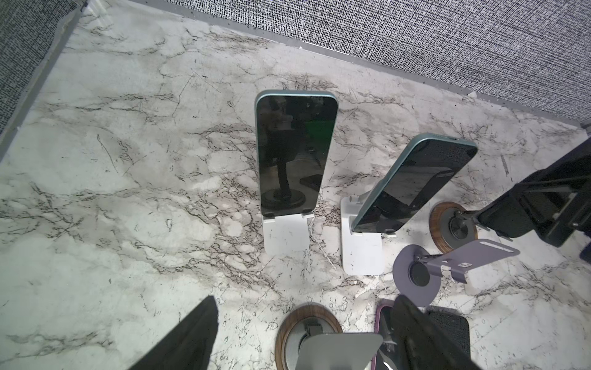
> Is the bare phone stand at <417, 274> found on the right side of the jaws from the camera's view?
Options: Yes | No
Yes
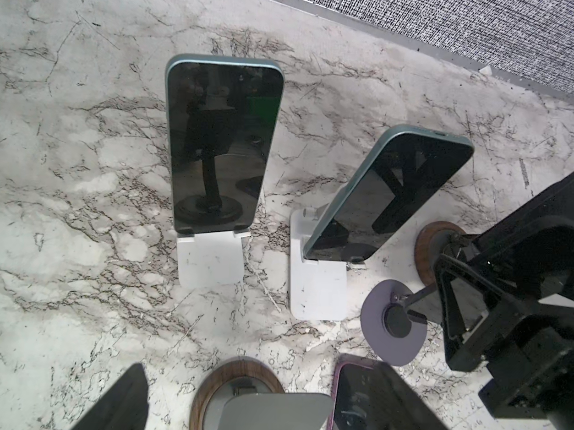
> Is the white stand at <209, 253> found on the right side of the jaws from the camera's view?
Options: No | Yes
No
